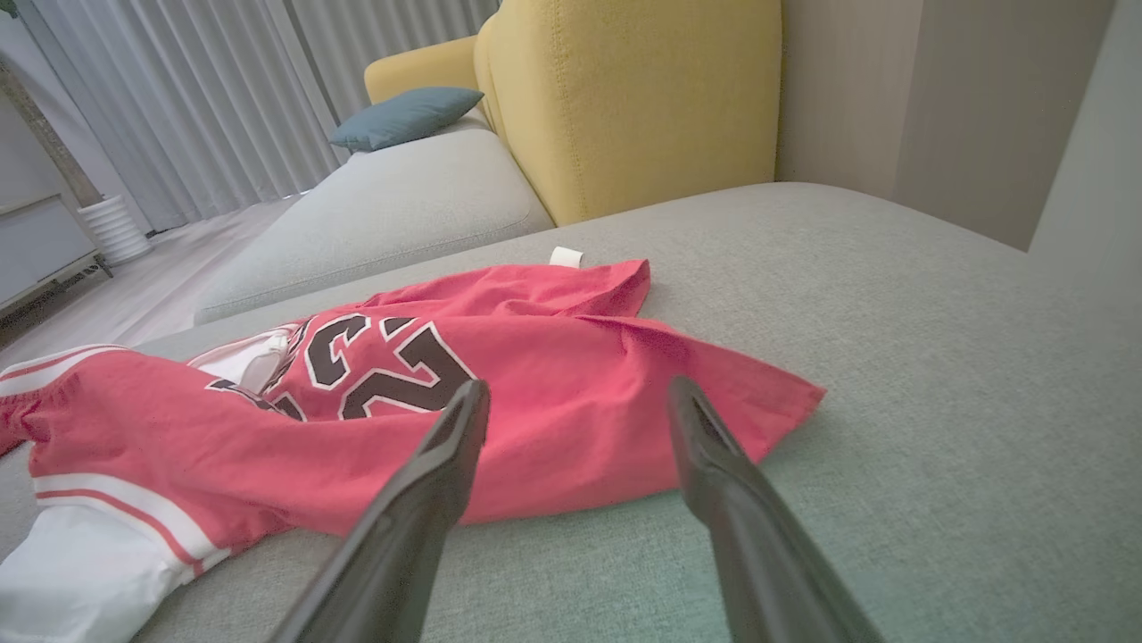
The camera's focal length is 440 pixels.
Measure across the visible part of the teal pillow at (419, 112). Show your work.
True size ≈ 56.4 cm
Opposite edges: (338, 145), (475, 90)
Size in pixels = √((475 - 338)² + (145 - 90)²) = 148 px
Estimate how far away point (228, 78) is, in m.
2.94
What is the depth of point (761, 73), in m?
0.54
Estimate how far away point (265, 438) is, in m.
0.19
